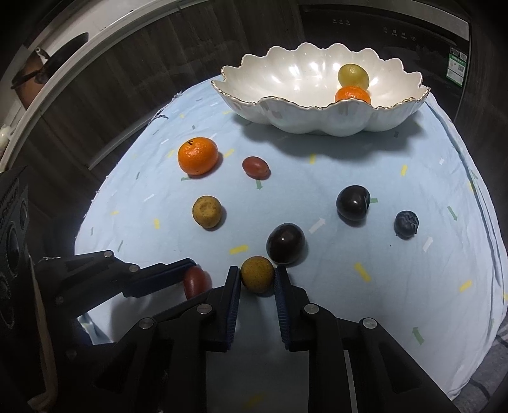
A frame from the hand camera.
Q1. If the arm slides the small orange at pixel [198, 155] to the left in the image, does that move it away from or toward the blueberry at pixel [406, 220]?
A1. away from

Q2. Is `depth(the round brown-yellow fruit at pixel [258, 271]) - depth(the small orange at pixel [198, 155])` negative or positive?
A2. negative

Q3. Suppose a caption reads 'the small orange at pixel [198, 155] appears on the right side of the blueberry at pixel [406, 220]'. Is the caption correct?
A3. no

Q4. When grasped by the same hand, would the small orange at pixel [198, 155] stick out further from the fingers than the blueberry at pixel [406, 220]?
A4. yes

Q5. Which would leave more of the scene visible when the robot holds it up to its camera, the small orange at pixel [198, 155] or the blueberry at pixel [406, 220]?
A5. the blueberry

Q6. Suppose someone stood far beyond both objects, looking straight back toward the camera. Which would be nearer to them, the small orange at pixel [198, 155] or the blueberry at pixel [406, 220]?
A6. the small orange

